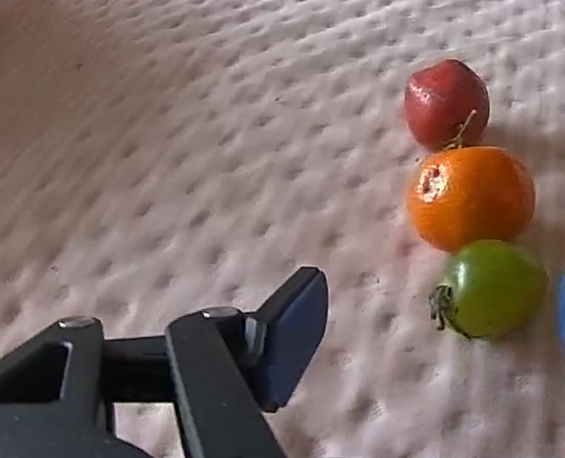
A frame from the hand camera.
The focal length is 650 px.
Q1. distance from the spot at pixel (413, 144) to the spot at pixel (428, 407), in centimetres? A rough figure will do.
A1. roughly 12 centimetres

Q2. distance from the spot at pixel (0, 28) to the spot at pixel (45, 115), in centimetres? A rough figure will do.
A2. roughly 13 centimetres

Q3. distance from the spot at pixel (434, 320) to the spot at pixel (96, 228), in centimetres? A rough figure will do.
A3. roughly 13 centimetres

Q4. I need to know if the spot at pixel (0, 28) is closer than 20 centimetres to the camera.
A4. no

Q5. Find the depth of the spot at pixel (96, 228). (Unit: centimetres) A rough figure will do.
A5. roughly 24 centimetres

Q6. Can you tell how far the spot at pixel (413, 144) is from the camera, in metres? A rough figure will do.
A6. roughly 0.25 metres

